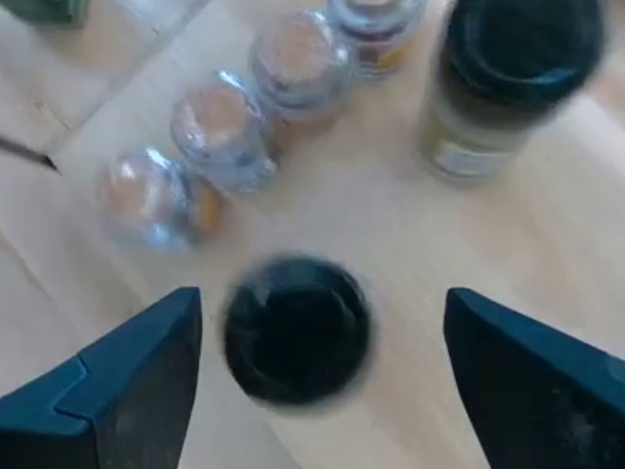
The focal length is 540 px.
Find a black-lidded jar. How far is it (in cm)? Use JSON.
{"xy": [521, 47], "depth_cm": 14.4}
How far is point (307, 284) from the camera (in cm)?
14.2
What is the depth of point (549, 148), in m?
0.240
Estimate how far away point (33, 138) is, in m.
0.343
